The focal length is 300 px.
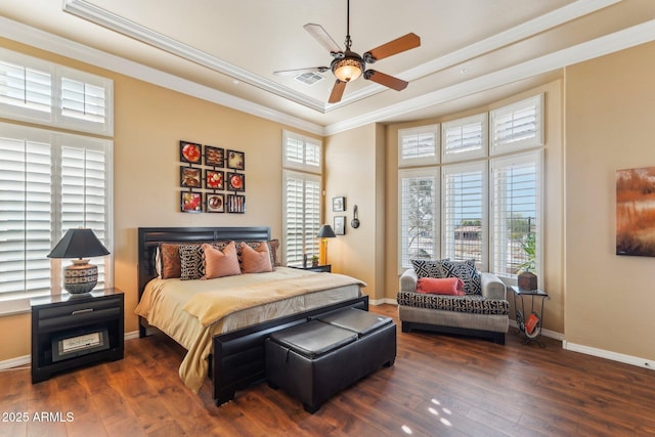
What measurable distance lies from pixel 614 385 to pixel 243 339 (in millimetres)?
3275

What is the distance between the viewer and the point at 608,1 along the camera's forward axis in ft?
8.59

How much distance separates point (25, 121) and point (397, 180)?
4.96 metres

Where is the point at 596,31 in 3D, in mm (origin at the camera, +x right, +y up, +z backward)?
(2695, 1879, -2973)

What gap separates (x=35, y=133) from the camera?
307cm

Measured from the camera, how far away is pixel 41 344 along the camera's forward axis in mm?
2719

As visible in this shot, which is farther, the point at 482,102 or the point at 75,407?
the point at 482,102

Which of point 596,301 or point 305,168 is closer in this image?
point 596,301

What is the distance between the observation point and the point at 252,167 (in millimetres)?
4938

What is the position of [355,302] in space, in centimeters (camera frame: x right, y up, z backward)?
(34, -101, -358)

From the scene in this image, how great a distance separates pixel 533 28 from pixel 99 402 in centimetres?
521

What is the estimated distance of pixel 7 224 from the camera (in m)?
2.89

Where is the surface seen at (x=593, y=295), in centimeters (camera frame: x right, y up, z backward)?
(287, -83, -321)

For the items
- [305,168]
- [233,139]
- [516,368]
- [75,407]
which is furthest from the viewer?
[305,168]

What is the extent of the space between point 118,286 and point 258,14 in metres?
3.44

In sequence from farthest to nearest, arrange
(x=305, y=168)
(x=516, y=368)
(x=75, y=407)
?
(x=305, y=168), (x=516, y=368), (x=75, y=407)

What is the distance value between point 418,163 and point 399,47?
117 inches

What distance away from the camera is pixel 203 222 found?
172 inches

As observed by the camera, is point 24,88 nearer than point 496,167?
Yes

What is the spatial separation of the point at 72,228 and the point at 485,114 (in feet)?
18.1

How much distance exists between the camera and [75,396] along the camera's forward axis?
2.47 metres

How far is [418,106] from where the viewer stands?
4695 millimetres

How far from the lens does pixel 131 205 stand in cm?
369
